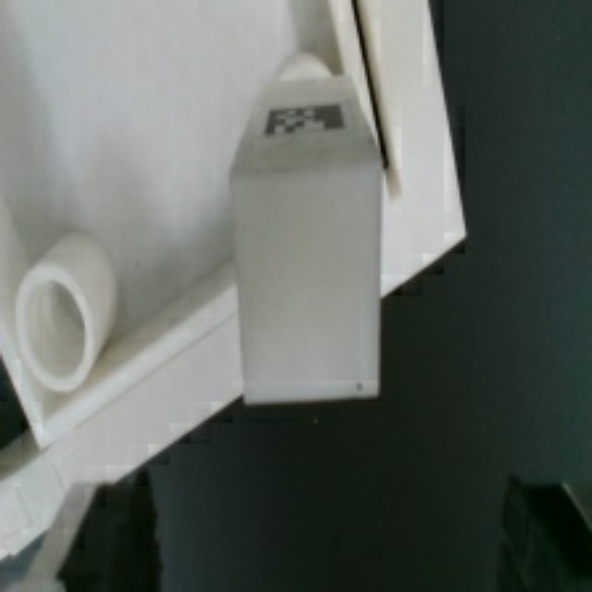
Question: What is the distance between the camera and point (445, 149)? Use a full sentence.
Answer: The z-distance from the camera to point (445, 149) is 16.1 cm.

Question: How much distance separates the camera from point (387, 75)? Use a full sentence.
Answer: From the viewpoint of this photo, point (387, 75) is 15.6 cm away.

Question: Let me check the distance from point (389, 331) to point (455, 355). Use a full sentence.
Answer: A straight line from point (389, 331) to point (455, 355) would be 3.4 cm long.

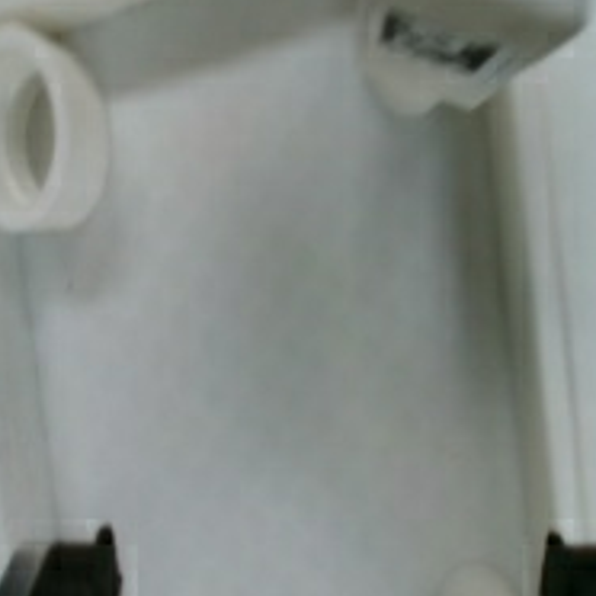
Question: What is the distance between the camera and point (104, 241)? Use a full sentence.
Answer: The z-distance from the camera to point (104, 241) is 16.5 cm.

Question: How much distance separates the camera from point (165, 520)? Use a full sentence.
Answer: From the viewpoint of this photo, point (165, 520) is 16.7 cm away.

Question: Let me check the distance from point (165, 520) to point (1, 527). Use a full sentence.
Answer: A straight line from point (165, 520) to point (1, 527) would be 4.9 cm long.

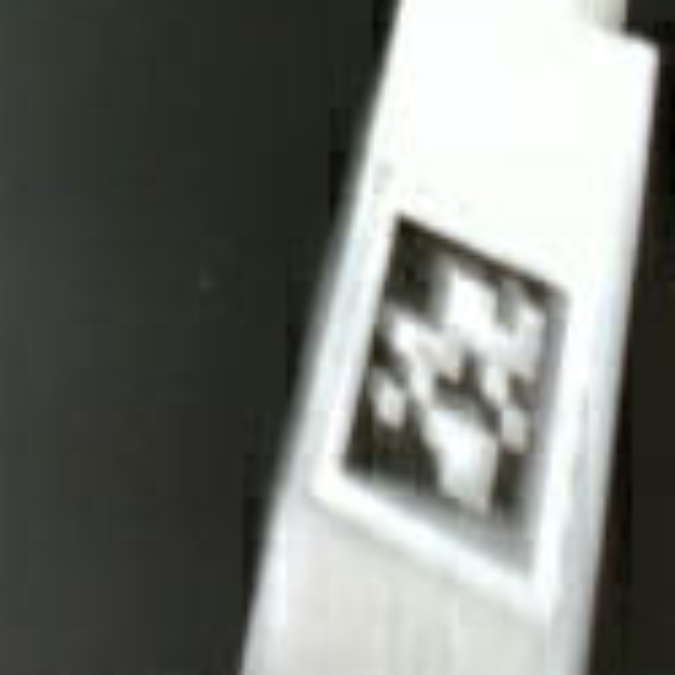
Question: What is the distance between the camera and point (13, 607)? Use a full sentence.
Answer: The z-distance from the camera to point (13, 607) is 11.4 cm.

Question: How much distance separates the camera from point (656, 164)? Use a full sentence.
Answer: From the viewpoint of this photo, point (656, 164) is 13.2 cm away.

Question: Let me check the distance from point (494, 256) to point (240, 56). Use a full sentence.
Answer: A straight line from point (494, 256) to point (240, 56) would be 7.0 cm long.

